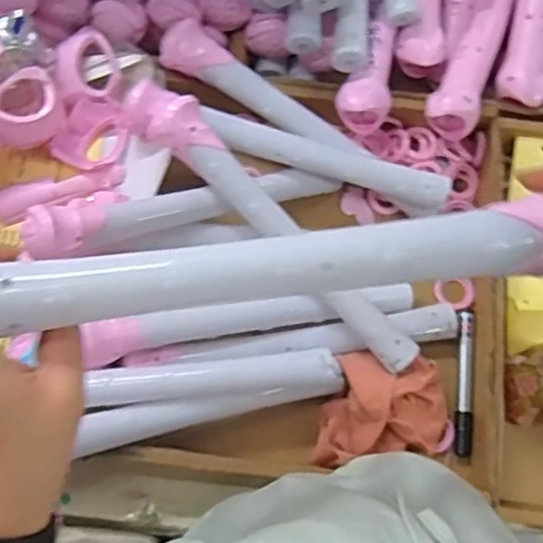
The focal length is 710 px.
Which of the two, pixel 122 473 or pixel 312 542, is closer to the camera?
pixel 312 542

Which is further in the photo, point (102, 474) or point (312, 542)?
point (102, 474)

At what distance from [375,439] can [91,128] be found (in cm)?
39.7

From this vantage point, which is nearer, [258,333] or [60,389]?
[60,389]

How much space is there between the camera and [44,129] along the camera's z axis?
2.110ft

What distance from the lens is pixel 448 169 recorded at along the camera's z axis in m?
0.72

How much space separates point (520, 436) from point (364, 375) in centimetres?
15.7

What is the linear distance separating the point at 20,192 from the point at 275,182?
0.782 ft

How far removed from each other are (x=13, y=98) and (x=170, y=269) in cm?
39.4

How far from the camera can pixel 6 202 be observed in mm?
653

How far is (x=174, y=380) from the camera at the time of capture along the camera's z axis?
23.20 inches

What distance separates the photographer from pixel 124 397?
0.58 meters

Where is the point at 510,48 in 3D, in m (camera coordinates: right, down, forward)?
(0.235, -0.220, 0.700)

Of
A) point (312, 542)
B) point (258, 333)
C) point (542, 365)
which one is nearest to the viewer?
point (312, 542)

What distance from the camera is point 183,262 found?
1.034 feet

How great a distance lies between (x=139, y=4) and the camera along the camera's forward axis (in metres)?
0.68

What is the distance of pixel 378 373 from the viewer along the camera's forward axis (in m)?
0.63

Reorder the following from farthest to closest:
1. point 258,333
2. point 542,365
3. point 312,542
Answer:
point 258,333 > point 542,365 > point 312,542

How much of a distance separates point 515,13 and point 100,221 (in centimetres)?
45.1

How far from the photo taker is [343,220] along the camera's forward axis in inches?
28.39

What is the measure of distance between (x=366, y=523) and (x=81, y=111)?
499 mm

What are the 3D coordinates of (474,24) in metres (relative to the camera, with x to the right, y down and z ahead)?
(0.202, -0.247, 0.707)

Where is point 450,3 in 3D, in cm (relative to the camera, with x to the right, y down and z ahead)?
(18.7, -28.0, 73.8)
